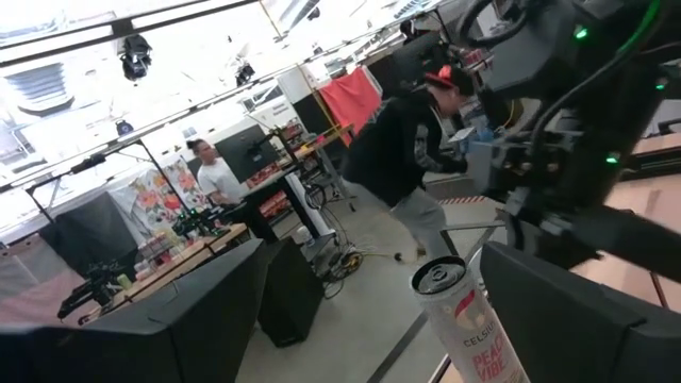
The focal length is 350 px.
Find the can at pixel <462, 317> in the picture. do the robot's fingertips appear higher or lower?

The robot's fingertips are higher in the picture.

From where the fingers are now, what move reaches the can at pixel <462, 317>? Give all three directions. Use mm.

Relative to the gripper's fingertips, the can at pixel <462, 317> is positioned 102 millimetres right, 166 millimetres down and 171 millimetres forward.

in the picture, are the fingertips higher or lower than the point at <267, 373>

The fingertips are higher in the picture.

